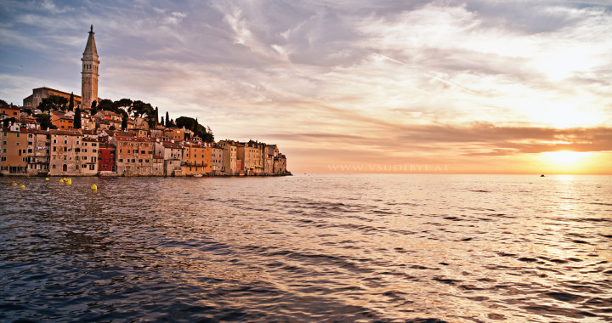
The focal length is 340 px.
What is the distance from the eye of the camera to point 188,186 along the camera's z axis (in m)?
64.8

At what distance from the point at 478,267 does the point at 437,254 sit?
1.89 metres

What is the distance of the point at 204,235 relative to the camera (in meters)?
16.8

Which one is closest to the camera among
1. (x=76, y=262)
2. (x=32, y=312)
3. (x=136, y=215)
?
(x=32, y=312)

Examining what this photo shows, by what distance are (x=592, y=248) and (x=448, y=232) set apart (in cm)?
603

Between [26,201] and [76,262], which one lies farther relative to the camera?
[26,201]

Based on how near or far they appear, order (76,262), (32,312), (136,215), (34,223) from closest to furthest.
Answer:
1. (32,312)
2. (76,262)
3. (34,223)
4. (136,215)

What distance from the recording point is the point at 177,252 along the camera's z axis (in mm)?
12938

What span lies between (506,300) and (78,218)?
2310 cm

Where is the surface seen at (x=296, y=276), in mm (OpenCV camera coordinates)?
(-288, 3397, 10109)

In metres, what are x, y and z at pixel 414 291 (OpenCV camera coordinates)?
(2.84, 3.39, 8.98)

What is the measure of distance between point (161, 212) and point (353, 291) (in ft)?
68.2

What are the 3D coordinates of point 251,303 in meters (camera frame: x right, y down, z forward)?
(-1.26, 3.28, 7.89)

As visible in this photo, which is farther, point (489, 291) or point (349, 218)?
point (349, 218)

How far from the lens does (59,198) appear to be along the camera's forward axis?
34344 millimetres

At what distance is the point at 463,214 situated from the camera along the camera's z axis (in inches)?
1093

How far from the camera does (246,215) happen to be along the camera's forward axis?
24.9m

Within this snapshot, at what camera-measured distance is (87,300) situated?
800 centimetres

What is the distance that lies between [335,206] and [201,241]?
19463 mm

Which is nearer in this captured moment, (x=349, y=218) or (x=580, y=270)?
(x=580, y=270)

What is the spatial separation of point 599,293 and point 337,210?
21.4 m

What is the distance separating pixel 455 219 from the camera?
24266 mm

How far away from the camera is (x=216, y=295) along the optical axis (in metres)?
8.42
